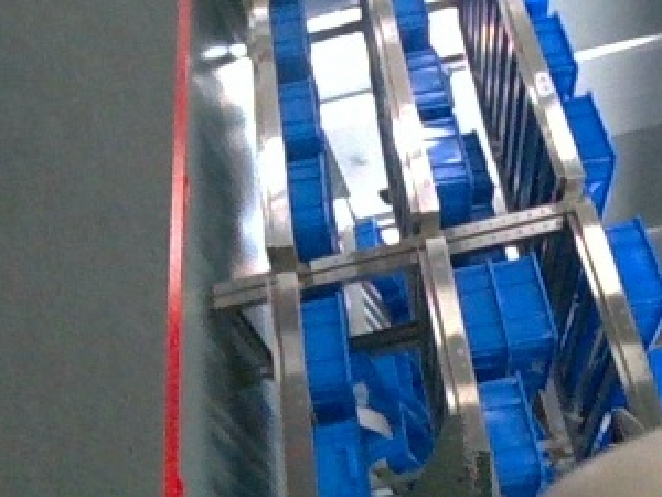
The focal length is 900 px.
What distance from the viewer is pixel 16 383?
417mm

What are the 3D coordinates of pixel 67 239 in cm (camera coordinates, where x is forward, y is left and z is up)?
(50.2, 14.1, 0.5)

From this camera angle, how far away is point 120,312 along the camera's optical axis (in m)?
0.552

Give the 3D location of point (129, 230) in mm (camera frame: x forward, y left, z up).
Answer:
(598, 129, 12)

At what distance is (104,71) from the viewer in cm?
61.6

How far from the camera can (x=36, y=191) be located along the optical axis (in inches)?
18.85

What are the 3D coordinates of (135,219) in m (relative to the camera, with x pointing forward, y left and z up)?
(0.612, 0.128, 0.020)

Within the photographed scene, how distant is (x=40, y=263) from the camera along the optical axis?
46.7 cm

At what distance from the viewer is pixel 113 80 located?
2.075ft

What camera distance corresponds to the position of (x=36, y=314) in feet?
1.475

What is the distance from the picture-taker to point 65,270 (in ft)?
1.619

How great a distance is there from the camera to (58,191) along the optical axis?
50.6cm
